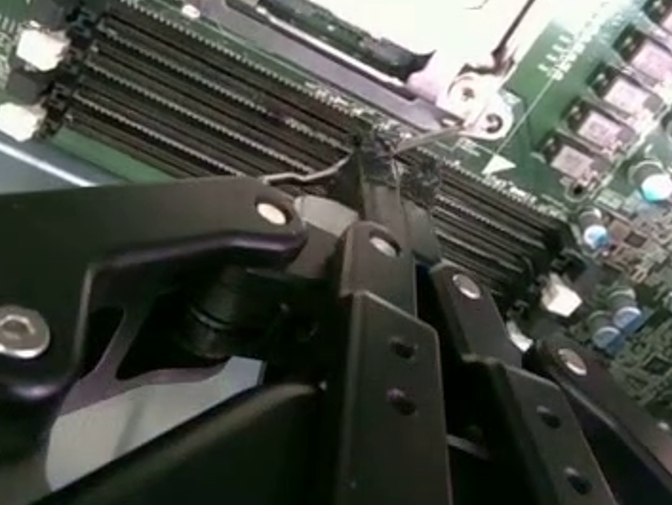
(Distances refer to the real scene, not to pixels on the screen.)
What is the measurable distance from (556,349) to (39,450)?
0.079 m

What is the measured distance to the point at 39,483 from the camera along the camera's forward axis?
0.231 ft

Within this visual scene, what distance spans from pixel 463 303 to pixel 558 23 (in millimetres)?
93

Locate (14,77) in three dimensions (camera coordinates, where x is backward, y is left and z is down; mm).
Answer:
(-172, 74, -40)

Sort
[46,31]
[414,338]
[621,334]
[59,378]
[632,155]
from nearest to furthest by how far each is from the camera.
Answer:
[59,378], [414,338], [46,31], [632,155], [621,334]

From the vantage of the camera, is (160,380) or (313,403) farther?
(160,380)

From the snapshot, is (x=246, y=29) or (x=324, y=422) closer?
(x=324, y=422)

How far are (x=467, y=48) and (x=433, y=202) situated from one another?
0.044m

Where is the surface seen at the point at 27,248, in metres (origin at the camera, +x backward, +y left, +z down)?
(-0.082, 0.034, 0.000)

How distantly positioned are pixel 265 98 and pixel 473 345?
105 mm

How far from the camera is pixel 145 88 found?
190 mm

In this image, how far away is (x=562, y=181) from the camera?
20.5 centimetres

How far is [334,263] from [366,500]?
0.052 meters

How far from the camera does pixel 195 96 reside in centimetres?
18.9

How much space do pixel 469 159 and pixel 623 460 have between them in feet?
0.364

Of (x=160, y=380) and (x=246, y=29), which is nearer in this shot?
(x=160, y=380)

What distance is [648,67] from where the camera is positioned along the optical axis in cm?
17.8

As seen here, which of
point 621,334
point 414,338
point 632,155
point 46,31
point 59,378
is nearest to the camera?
point 59,378

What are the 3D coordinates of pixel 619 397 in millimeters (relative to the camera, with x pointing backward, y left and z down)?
(-116, -43, 22)

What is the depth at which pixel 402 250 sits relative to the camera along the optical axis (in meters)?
0.121

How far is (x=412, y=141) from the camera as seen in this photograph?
0.650 feet

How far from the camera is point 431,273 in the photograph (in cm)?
12.4

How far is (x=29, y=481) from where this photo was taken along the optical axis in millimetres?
70
